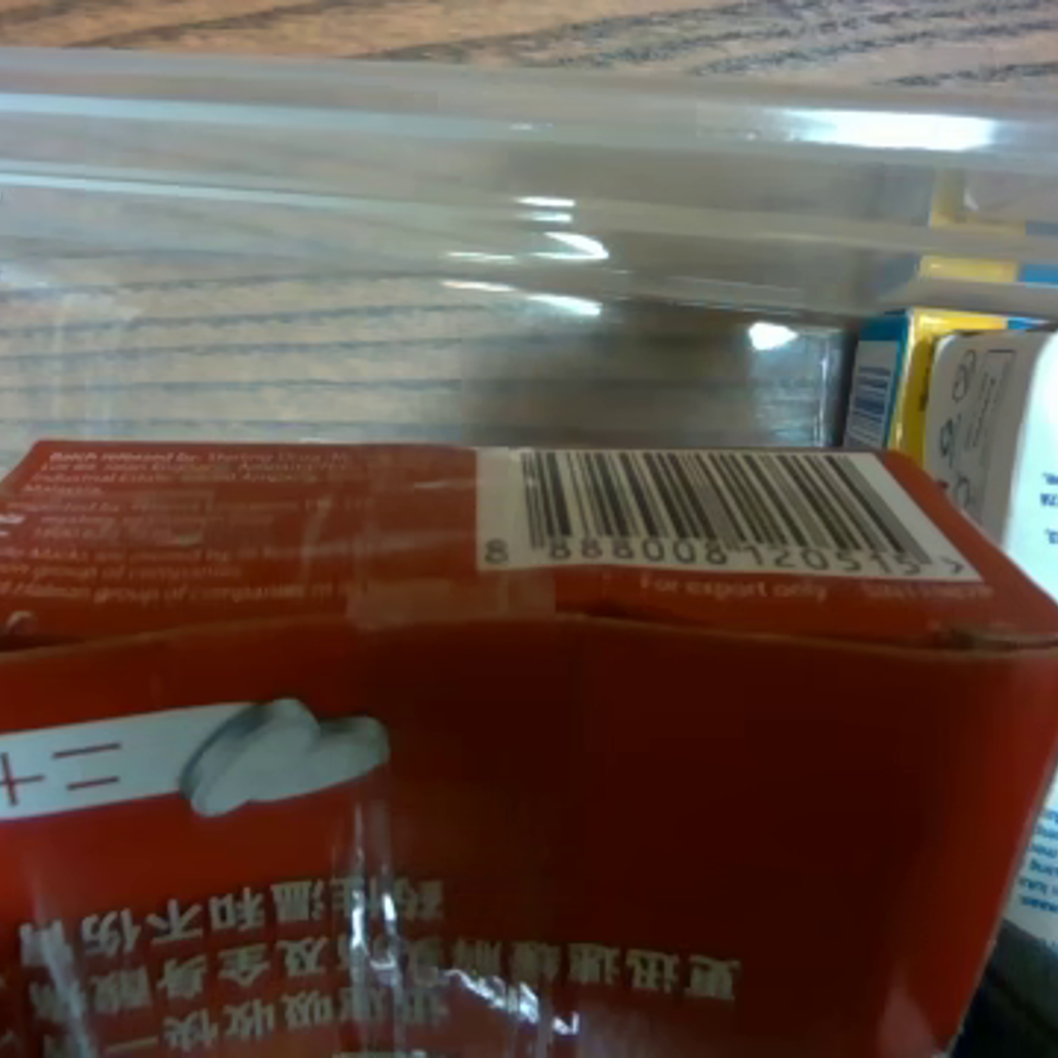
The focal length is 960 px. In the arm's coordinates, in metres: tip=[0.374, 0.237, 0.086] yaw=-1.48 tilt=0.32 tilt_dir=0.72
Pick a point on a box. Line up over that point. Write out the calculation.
Box: at (418, 750)
Going straight down, the gripper lands at: (548, 623)
Offset right in the picture ≈ 0.006 m, ignoring height (the point only appears left of the landing spot because of the viewpoint)
Offset up in the picture ≈ 0.028 m, ignoring height (the point only appears below the landing spot because of the viewpoint)
Picture right, in the arm's axes = (cos(yaw), sin(yaw)) = (cos(-1.48), sin(-1.48)) = (0.091, -0.996)
Picture up, in the arm's axes = (-sin(yaw), cos(yaw)) = (0.996, 0.091)
Move = offset right × picture right + offset up × picture up = 0.006 × (0.091, -0.996) + 0.028 × (0.996, 0.091) = (0.028, -0.003) m
New position = tip + move = (0.374, 0.237) + (0.028, -0.003) = (0.402, 0.234) m
Length of the move = √(0.028² + (-0.003)²) = 0.028 m
Lined up already (within 0.02 m)? 0.028 ≥ 0.02, so no
